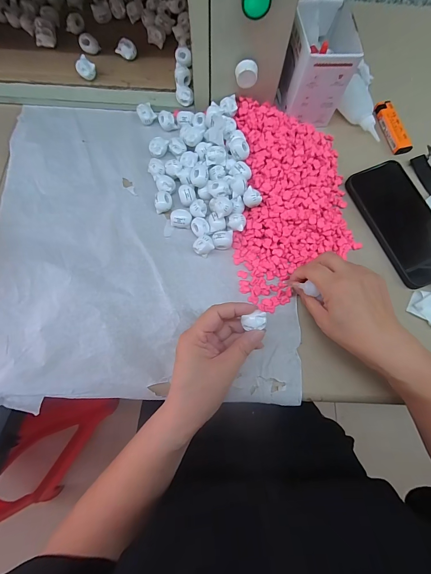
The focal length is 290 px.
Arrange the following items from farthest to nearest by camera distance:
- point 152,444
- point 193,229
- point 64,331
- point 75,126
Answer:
point 75,126 → point 193,229 → point 64,331 → point 152,444

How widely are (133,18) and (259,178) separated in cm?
32.9

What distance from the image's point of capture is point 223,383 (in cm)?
26.4

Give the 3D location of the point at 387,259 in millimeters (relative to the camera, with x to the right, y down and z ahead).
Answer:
(211, -34, 353)

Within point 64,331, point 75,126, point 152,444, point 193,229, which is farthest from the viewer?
point 75,126

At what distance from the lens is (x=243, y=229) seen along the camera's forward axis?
0.347m

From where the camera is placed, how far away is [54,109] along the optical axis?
394mm

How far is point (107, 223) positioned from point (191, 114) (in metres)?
0.185

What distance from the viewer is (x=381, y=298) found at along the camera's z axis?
0.912 ft

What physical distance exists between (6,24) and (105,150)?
0.253 metres

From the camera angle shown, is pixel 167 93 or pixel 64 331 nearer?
pixel 64 331

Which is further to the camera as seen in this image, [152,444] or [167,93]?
[167,93]

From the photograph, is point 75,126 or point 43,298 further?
point 75,126

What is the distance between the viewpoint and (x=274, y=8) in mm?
284

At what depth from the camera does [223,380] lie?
0.867ft

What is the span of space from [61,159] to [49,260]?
14.2 centimetres

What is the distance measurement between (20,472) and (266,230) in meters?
1.127

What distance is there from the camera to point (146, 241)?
1.146 feet

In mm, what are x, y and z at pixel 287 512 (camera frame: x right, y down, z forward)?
(86, 271, 344)

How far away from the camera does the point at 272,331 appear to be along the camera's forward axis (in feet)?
1.077

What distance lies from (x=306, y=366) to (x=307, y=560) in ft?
0.708

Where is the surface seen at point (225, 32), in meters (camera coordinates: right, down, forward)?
(0.010, -0.274, 0.309)

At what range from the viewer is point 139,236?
34.9 centimetres
